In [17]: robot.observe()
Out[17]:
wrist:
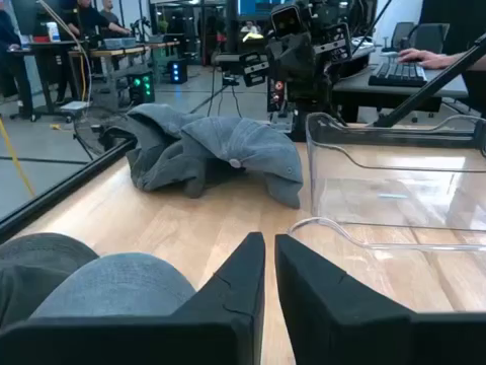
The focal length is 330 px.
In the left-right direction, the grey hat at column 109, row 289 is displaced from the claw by 9.8 cm left.
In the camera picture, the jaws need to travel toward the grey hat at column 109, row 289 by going down.
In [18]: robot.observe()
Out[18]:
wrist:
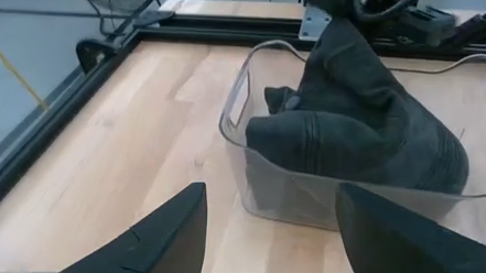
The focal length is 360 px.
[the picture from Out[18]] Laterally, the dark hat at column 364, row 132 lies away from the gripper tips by 9.3 cm right.
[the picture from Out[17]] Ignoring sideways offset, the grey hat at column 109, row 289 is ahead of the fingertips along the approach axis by 9.6 cm.
